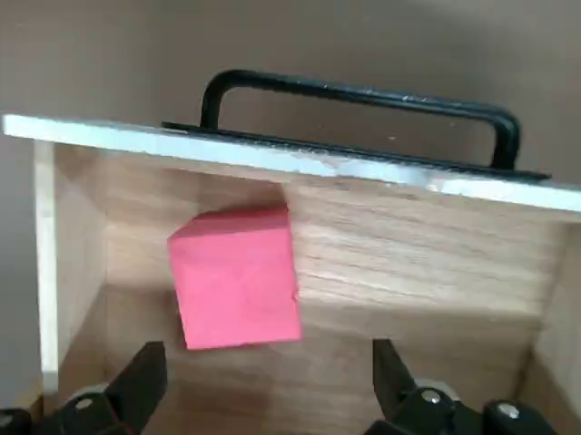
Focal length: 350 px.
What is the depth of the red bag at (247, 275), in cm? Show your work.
True size ~ 5.6 cm
Edge pixels: (174, 285), (294, 270)
Size in the image = sqrt((294 - 174)**2 + (285 - 270)**2) = 121 px
Depth = focal length * true size / size in the image = 350 * 5.6 / 121 = 16.2 cm
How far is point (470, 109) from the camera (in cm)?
17.6
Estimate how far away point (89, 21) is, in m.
0.290
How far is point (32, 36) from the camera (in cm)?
29.3
